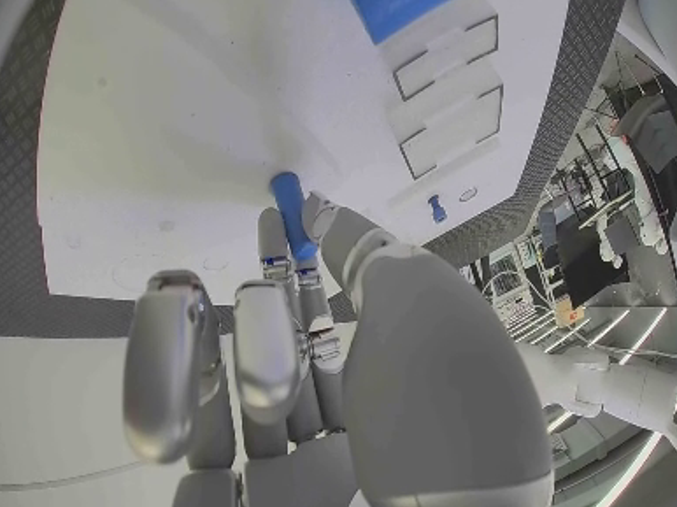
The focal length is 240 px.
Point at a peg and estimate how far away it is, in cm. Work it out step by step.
Position in the image: (288, 214)
Edge pixels: (281, 172), (305, 260)
Span in the image = sqrt((305 - 281)**2 + (260 - 172)**2) = 91 px
True span ~ 4.7 cm
Distance from the camera = focal length * true span / span in the image = 240 * 4.7 / 91 = 12.4 cm
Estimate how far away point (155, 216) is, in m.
0.11
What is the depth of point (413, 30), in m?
0.08
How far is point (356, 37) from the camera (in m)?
0.08
